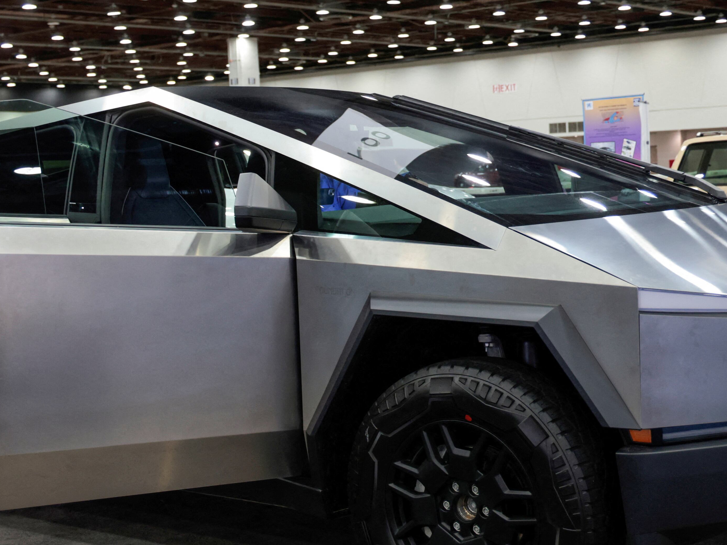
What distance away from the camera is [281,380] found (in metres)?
2.86

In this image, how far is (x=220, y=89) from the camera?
10.8 ft

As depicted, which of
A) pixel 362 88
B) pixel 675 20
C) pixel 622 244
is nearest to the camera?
pixel 622 244

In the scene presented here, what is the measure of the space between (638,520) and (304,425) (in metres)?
0.91

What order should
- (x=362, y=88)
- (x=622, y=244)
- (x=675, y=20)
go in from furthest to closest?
(x=362, y=88) > (x=675, y=20) > (x=622, y=244)

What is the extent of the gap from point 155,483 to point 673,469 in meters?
1.37

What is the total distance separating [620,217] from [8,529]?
7.87ft

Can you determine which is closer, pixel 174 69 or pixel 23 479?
pixel 23 479

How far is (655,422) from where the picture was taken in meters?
2.34

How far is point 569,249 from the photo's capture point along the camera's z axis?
8.03ft

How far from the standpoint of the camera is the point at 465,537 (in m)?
2.58

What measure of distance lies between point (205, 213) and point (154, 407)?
0.56 m

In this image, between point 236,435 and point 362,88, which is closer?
point 236,435

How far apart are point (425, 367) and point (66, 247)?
101 centimetres

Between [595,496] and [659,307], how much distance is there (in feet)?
1.49

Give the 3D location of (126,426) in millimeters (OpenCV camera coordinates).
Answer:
(-645, 420, 2817)

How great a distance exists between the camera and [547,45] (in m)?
27.4

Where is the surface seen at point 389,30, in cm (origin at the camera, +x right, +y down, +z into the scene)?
(58, -555, 2421)

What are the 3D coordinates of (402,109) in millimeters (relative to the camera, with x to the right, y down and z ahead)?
(125, -528, 3427)

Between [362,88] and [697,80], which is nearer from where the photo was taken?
[697,80]

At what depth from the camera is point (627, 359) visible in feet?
7.63

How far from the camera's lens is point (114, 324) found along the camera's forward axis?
2.77 m

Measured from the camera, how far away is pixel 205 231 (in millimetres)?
2836
